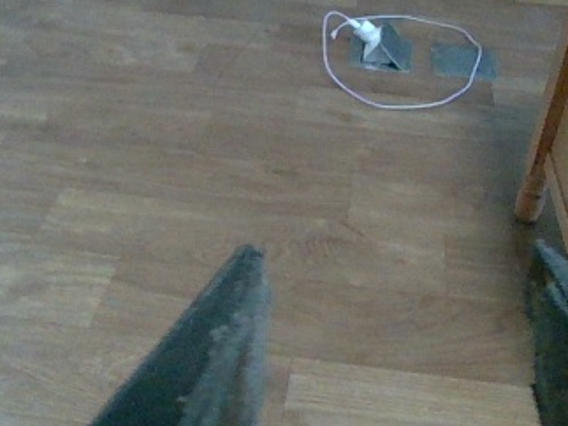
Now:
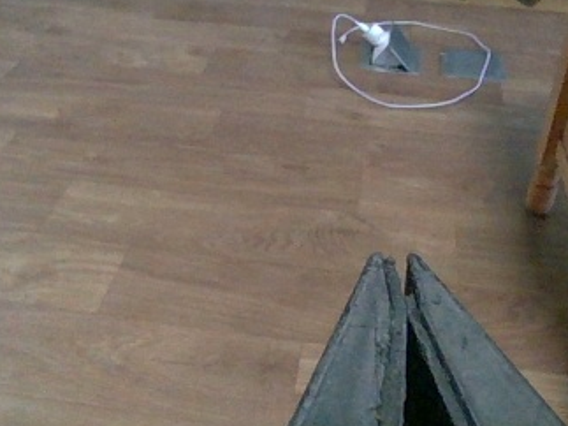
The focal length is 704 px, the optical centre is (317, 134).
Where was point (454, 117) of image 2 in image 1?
[445, 118]
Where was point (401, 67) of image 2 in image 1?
[392, 65]
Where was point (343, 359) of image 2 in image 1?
on the gripper
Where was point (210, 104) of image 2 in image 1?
[200, 105]
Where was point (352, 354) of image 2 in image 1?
on the gripper
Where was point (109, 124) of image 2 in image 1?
[100, 126]
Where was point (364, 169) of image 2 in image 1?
[355, 174]
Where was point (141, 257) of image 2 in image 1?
[133, 268]
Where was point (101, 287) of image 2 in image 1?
[93, 300]
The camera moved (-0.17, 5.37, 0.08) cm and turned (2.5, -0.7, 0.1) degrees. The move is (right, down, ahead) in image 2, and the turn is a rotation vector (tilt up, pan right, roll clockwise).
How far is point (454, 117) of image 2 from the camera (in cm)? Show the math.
In image 1: (445, 118)
Lens distortion: small
With the camera's turn undone = (445, 118) rotated by (-2.5, 0.7, -0.1) degrees = (454, 148)
Parallax in y = 148 - 117 = 31 px
Pixels from centre = 148 - 134 = 14 px
Depth = (focal length * move down - pixels from centre * move ahead) / parallax = (704 * 5.37 - 14 * 0.08) / 31 = (3780.48 - 1.12) / 31 = 3779.36 / 31 = 121.9 cm
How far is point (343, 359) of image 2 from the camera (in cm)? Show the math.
In image 1: it moves with the camera, so can't triangulate
Depth ~ 7.5 cm
